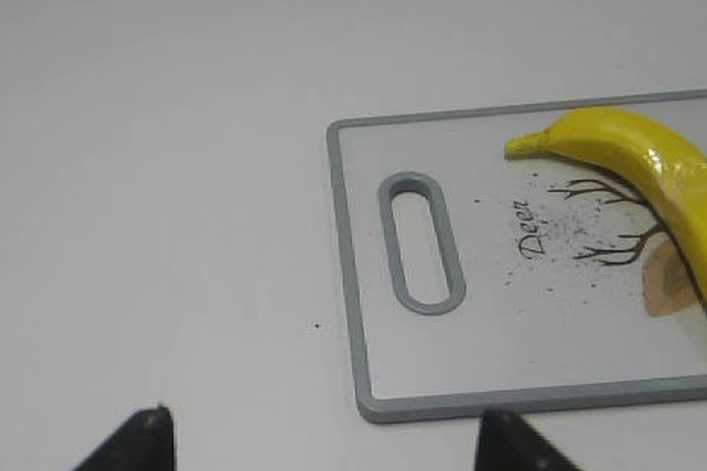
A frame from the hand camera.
**Question:** Grasp planning: width of the grey handle, in centimetres? Number only.
**Answer:** 4.1

**Question:** Depth to the grey handle, please. [centimetres] Number only.
**Answer:** 47.3

